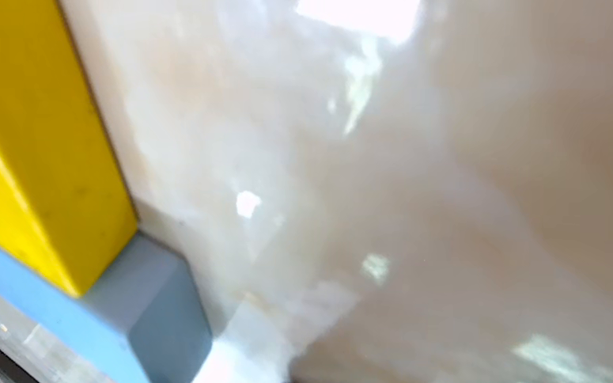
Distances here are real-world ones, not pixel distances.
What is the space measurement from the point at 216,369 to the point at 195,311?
2.6cm

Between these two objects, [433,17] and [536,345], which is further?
[536,345]

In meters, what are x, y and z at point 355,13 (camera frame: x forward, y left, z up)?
(0.041, -0.004, 0.013)

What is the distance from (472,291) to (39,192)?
0.167ft

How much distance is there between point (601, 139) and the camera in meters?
0.041

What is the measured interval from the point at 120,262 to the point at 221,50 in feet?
0.151

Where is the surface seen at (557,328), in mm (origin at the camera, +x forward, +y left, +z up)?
(57, -23, -12)

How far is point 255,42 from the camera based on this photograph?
4.7 centimetres

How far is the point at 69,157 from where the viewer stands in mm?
65

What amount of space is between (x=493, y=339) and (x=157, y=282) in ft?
0.154

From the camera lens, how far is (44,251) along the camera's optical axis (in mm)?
69

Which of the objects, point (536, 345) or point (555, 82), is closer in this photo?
point (555, 82)

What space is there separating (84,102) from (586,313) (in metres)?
0.058

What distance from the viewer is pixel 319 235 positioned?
64 mm

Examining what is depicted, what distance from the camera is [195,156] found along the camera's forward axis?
0.213 feet

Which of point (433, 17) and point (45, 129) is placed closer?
point (433, 17)

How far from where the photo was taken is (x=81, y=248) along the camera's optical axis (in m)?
0.074

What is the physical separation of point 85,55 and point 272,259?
35 millimetres

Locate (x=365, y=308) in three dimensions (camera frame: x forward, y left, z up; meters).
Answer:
(0.070, -0.007, -0.013)

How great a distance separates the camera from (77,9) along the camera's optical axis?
0.056m

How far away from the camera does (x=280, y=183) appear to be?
0.061 metres
